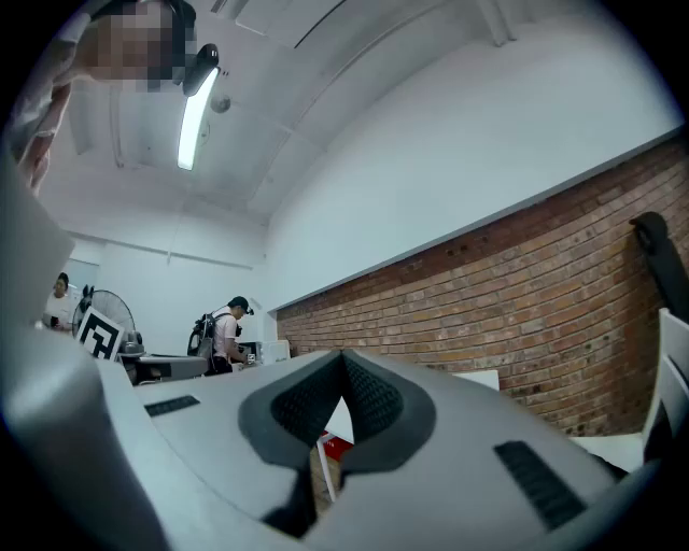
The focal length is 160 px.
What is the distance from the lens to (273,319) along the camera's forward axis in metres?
2.236

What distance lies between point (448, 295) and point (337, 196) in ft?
3.818

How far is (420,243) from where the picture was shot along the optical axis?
782 millimetres

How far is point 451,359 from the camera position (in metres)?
0.689

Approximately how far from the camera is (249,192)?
215.9 centimetres

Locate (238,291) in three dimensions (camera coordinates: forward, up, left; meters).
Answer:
(2.110, -0.256, 1.575)

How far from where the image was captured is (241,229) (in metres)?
2.437

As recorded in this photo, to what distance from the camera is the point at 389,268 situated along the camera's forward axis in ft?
3.461

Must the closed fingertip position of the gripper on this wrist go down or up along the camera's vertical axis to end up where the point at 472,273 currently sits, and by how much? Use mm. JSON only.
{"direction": "up", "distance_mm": 51}

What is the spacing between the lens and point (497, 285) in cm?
59.8

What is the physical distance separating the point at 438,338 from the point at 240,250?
278.2 cm

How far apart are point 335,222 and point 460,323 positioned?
1132mm

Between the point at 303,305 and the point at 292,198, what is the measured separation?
4.891 feet

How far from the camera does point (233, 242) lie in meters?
2.278

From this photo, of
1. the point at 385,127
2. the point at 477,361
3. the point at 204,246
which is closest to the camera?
the point at 477,361

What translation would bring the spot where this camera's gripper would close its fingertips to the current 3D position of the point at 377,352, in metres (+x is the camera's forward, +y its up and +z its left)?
(0.906, -0.475, -0.213)

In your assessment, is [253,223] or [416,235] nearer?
[416,235]

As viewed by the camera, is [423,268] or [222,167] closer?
[423,268]

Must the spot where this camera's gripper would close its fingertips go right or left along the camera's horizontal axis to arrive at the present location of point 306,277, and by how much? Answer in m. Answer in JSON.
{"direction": "left", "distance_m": 0.374}

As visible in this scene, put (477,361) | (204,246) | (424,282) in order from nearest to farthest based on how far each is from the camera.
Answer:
(477,361) → (424,282) → (204,246)

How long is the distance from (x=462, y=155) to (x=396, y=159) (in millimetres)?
436

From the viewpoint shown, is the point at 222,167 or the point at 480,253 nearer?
the point at 480,253

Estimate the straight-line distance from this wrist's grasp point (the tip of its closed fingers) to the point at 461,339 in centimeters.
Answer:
85.9

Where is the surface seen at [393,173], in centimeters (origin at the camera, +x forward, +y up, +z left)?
(95.2, 65.9, -31.0)

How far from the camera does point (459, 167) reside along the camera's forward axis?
25.66 inches

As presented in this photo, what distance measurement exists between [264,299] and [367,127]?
251.8 cm

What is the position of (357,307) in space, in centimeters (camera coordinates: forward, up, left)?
(119.9, -25.3, -8.7)
